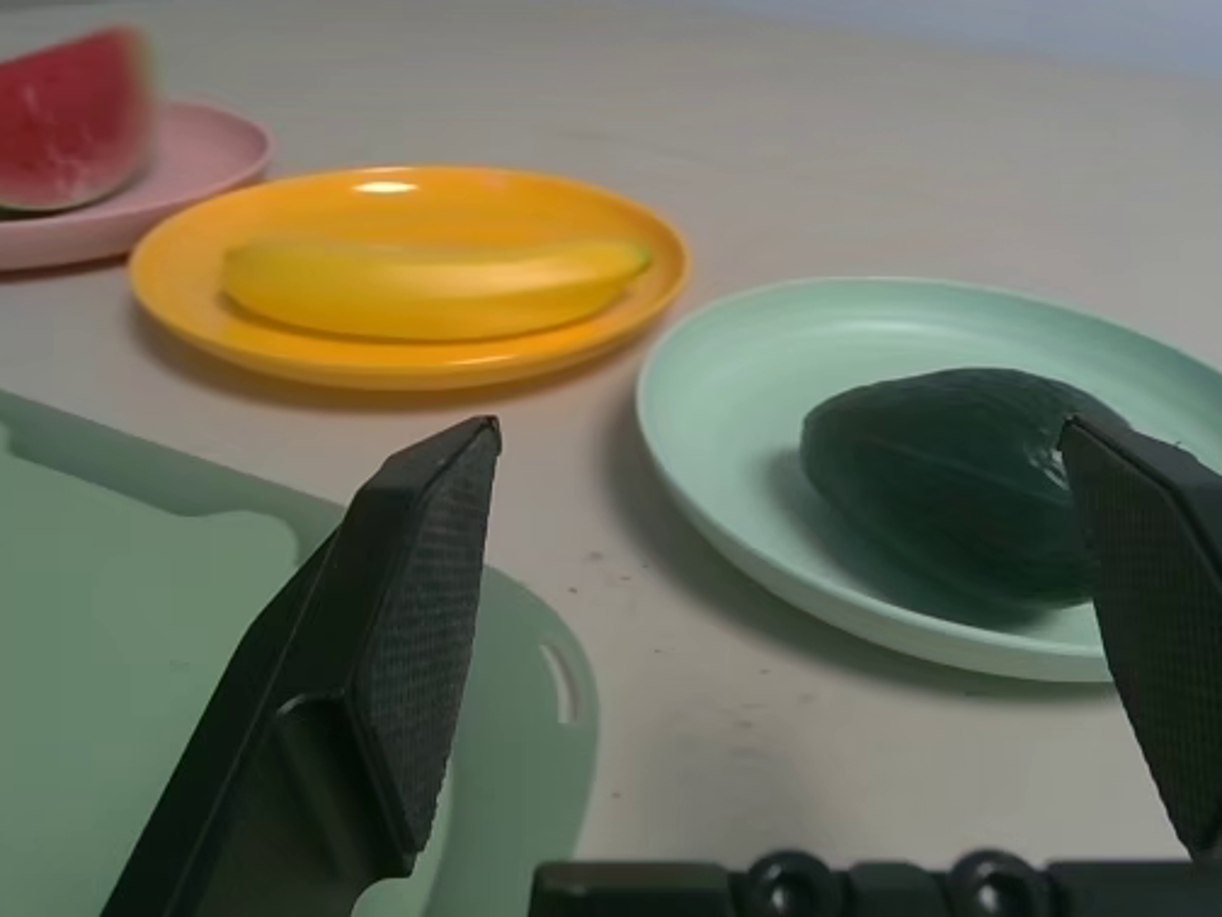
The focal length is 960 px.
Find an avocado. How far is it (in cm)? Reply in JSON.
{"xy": [941, 464], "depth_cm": 20.0}
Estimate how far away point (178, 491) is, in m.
0.241
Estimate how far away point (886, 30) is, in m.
0.872
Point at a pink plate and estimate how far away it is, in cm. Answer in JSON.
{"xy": [214, 151], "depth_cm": 43.6}
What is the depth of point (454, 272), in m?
0.293
